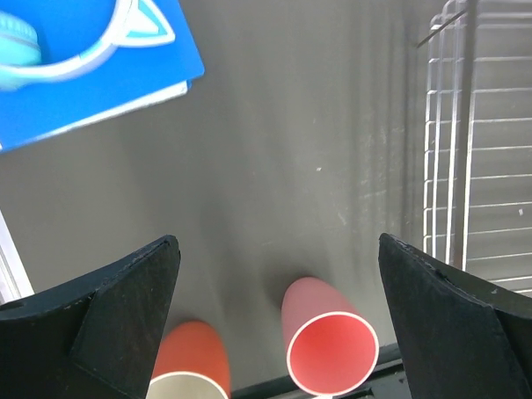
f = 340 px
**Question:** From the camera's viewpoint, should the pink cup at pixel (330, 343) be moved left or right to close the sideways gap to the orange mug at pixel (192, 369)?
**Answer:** left

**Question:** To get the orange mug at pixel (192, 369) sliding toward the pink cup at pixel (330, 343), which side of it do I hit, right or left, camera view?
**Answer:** left

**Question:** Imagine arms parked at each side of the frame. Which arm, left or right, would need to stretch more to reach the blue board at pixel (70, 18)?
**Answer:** right

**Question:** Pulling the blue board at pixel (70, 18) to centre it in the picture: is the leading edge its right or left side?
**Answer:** right

